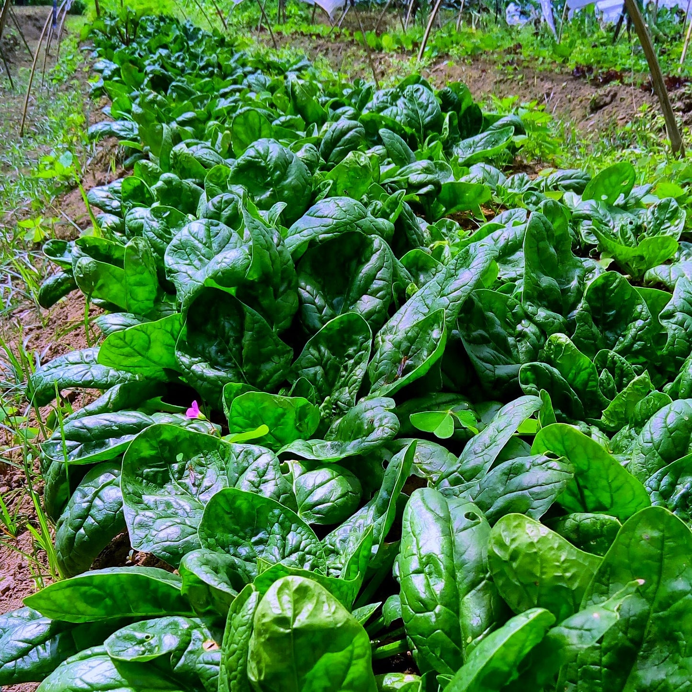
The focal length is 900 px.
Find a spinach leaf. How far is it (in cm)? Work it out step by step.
Location: (446, 578)
Opposite edges: (438, 493), (452, 673)
Span in the image = √((452 − 438)² + (673 − 493)²) = 181 px
Physical span ≈ 14.0 cm
Depth = focal length × physical span ÷ span in the image = 900 × 14.0 ÷ 181 = 69.6 cm
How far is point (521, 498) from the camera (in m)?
0.721
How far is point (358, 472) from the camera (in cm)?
78.1
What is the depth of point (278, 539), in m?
0.728
